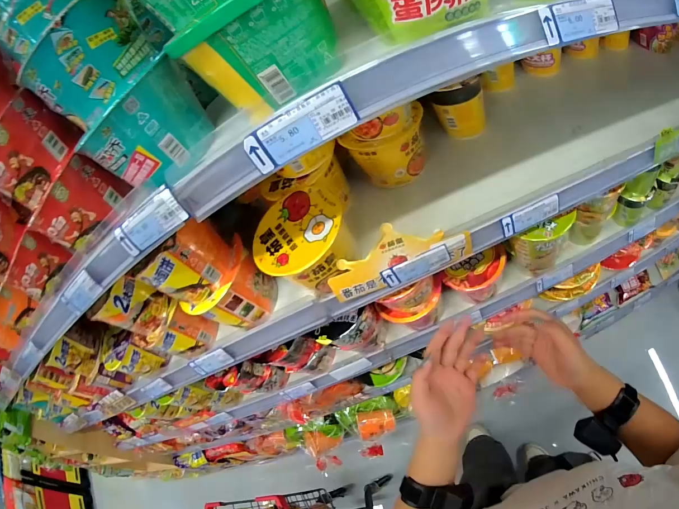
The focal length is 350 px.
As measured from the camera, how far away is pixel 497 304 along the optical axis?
0.65 metres

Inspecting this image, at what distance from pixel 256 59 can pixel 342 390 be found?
83.7cm

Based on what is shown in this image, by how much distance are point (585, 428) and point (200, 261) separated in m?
0.52

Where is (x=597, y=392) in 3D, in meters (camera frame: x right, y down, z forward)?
(0.309, 0.173, 0.311)

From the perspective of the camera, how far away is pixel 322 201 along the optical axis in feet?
1.48

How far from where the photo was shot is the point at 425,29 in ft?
0.75

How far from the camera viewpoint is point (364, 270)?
1.486 ft

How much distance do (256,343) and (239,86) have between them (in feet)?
1.34

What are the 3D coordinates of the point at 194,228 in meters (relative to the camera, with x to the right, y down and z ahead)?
(-0.186, -0.033, 0.412)

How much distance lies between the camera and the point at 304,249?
1.394ft

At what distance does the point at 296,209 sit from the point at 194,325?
0.27 metres

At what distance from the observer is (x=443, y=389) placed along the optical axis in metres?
0.37

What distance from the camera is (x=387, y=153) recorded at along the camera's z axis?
0.48 meters

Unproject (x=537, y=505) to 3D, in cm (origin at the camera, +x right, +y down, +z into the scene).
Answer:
(16.2, 22.5, 20.6)

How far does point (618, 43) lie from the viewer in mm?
471

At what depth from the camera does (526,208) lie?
16.33 inches

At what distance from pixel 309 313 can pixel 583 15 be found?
0.52m
